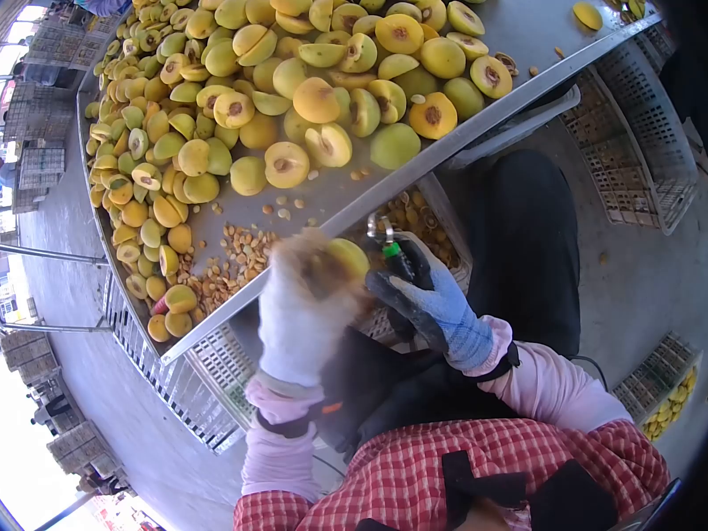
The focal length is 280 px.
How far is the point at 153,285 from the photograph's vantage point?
1.495ft

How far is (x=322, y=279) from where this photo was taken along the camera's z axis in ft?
0.902

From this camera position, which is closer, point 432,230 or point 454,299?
point 454,299

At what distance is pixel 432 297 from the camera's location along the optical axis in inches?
8.96

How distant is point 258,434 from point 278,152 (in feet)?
1.128

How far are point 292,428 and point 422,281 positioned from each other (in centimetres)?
21.0

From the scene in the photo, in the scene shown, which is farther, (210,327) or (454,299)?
(210,327)

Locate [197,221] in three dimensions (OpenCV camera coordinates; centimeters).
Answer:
(-27.2, -7.7, 41.8)

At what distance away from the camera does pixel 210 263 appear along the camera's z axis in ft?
1.385

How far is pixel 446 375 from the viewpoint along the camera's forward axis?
33.7 centimetres

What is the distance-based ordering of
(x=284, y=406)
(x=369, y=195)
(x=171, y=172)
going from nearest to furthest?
(x=284, y=406) < (x=369, y=195) < (x=171, y=172)

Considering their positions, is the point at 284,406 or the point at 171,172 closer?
the point at 284,406

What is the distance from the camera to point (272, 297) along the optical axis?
0.237 metres

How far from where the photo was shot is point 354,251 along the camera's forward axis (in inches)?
10.11

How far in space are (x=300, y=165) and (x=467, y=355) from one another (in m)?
0.292

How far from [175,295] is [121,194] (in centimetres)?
22.1

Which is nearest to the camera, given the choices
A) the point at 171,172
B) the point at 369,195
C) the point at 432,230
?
the point at 369,195

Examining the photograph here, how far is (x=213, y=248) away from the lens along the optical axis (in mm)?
420

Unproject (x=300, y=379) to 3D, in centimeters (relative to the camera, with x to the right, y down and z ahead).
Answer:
(-4.8, 10.7, 23.8)

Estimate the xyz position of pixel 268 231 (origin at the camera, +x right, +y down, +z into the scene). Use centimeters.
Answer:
(-12.5, -5.0, 38.6)

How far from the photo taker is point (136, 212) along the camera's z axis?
15.32 inches

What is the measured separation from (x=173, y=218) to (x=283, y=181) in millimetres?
228

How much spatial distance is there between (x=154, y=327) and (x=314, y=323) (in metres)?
0.430
